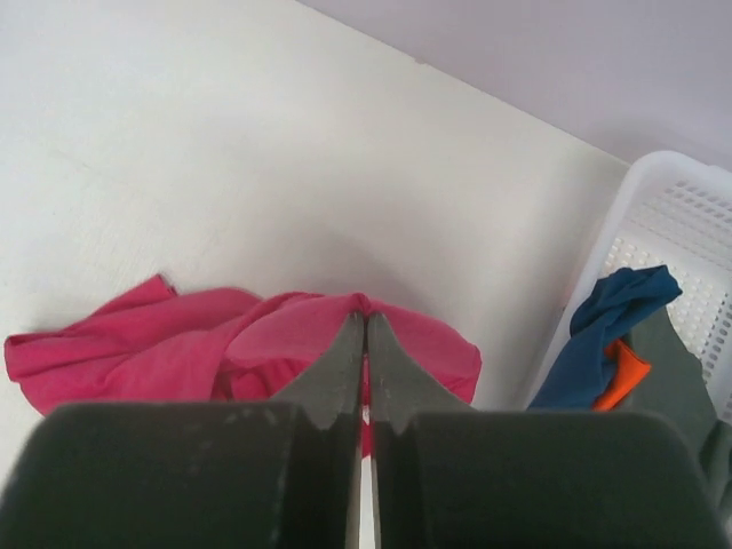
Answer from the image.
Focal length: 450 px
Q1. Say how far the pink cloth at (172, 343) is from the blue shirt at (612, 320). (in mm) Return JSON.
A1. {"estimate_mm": 372}

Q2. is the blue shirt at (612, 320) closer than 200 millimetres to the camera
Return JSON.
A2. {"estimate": false}

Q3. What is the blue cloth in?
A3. The blue cloth is in the white plastic basket.

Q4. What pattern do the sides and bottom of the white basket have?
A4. They have a pattern of many small holes.

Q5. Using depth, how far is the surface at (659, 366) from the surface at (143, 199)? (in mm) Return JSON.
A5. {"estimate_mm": 536}

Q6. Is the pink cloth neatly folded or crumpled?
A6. The pink cloth is crumpled.

